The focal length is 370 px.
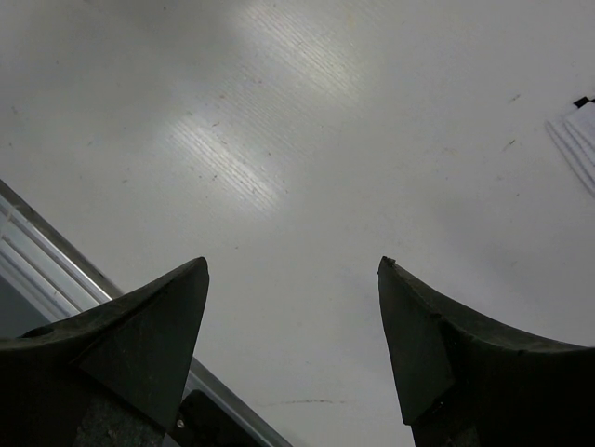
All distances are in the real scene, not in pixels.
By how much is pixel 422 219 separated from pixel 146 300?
0.273 meters

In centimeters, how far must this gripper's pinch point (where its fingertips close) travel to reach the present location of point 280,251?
21.8

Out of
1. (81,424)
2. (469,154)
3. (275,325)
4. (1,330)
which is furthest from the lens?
(1,330)

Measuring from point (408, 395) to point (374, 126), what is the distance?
0.259m

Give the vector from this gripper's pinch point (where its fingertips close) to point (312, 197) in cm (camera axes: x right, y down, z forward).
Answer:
(1.3, -4.1, 19.9)

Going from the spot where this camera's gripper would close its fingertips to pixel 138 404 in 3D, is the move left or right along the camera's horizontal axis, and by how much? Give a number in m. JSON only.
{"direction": "left", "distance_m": 0.035}

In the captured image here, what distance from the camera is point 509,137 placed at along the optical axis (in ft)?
0.982

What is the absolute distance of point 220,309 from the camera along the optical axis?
39.3cm

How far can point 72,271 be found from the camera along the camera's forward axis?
1.413 feet

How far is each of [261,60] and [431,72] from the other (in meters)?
0.153

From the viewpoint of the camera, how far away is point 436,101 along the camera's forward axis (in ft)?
1.014

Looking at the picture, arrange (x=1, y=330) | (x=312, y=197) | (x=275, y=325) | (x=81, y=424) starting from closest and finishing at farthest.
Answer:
(x=81, y=424) → (x=312, y=197) → (x=275, y=325) → (x=1, y=330)

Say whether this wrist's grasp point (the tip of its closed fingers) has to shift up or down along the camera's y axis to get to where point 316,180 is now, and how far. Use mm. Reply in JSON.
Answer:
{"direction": "up", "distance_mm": 57}

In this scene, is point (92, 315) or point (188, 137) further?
point (188, 137)

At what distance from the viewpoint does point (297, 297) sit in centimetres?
36.9

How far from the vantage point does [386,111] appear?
1.051 ft

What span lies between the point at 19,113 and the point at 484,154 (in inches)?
19.60

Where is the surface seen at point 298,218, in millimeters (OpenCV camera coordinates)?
(-6, -3, 355)

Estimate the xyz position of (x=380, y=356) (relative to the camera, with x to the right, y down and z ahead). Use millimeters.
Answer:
(74, 132, 357)

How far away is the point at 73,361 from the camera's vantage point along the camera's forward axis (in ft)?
0.211

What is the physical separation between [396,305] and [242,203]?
27.0 cm

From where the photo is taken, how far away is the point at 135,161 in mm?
390

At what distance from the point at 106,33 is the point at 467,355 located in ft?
1.462

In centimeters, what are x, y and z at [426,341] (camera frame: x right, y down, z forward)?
(3.0, 2.9, 9.0)

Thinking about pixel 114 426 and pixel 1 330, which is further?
pixel 1 330

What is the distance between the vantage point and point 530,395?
0.174 feet

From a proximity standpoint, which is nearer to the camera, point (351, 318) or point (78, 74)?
point (351, 318)
